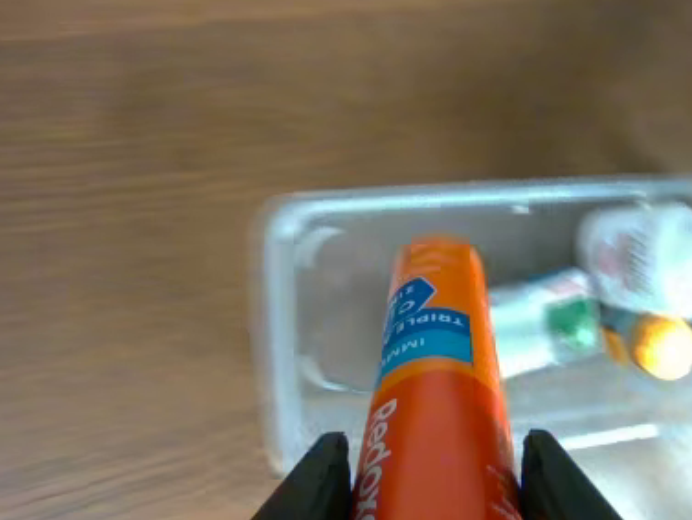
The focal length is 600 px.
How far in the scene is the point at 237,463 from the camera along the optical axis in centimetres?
37.6

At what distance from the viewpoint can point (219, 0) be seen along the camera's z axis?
363 millimetres

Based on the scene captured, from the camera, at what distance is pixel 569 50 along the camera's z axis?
382mm

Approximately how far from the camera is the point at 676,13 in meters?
0.388

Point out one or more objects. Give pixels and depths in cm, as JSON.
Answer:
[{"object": "orange tube", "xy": [437, 335], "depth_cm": 11.4}]

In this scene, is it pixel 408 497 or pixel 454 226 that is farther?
pixel 454 226

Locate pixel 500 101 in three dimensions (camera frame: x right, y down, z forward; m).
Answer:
(0.101, -0.104, 0.379)

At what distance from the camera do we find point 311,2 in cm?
36.6

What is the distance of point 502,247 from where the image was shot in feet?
1.256

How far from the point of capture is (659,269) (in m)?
0.289

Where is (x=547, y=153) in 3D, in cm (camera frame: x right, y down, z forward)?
(13.5, -7.2, 38.3)

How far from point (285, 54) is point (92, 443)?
0.252 metres

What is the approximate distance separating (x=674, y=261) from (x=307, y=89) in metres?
0.233

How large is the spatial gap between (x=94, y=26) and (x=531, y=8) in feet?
0.868

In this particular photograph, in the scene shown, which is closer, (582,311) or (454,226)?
(582,311)

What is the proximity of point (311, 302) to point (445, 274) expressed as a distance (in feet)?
0.793

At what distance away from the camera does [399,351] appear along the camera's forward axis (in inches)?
4.49

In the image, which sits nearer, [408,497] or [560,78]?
[408,497]
